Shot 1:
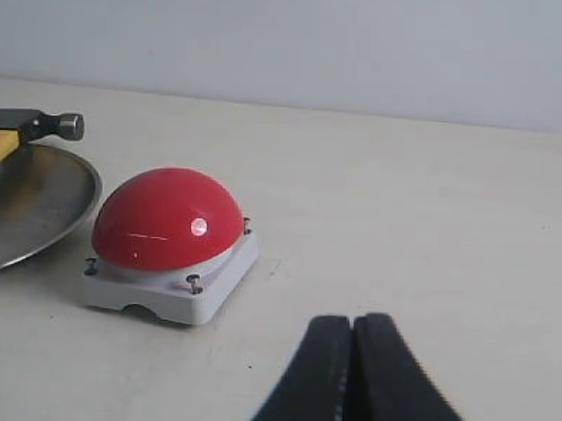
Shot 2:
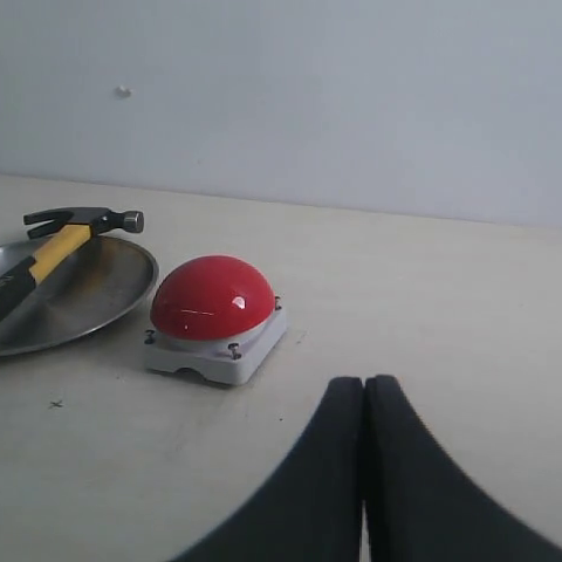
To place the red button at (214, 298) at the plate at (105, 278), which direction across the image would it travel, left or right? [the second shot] left
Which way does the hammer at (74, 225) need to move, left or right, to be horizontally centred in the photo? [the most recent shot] right
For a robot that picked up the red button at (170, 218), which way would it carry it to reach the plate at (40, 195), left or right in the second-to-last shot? left
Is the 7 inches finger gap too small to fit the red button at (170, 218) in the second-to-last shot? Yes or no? no
